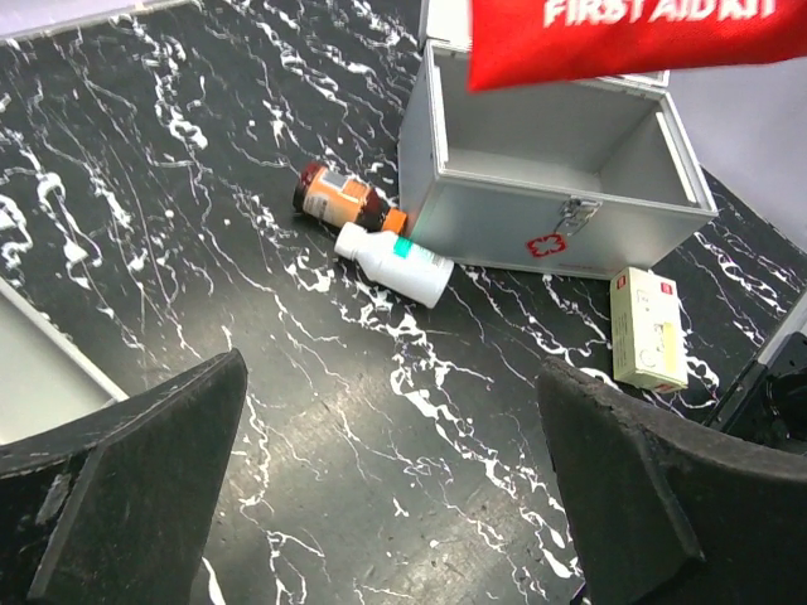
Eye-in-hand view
* **forward reach from the fingertips to the brown bottle at [329, 195]:** 26.7 cm.
* **forward reach from the fingertips to the white bottle at [394, 261]:** 21.1 cm.
* **forward reach from the fingertips to the red pouch:** 19.1 cm.
* **the brown bottle at [329, 195] lateral displacement from the jaws:** 5.6 cm to the left.
* **left or right from the gripper to the red pouch:** Right.
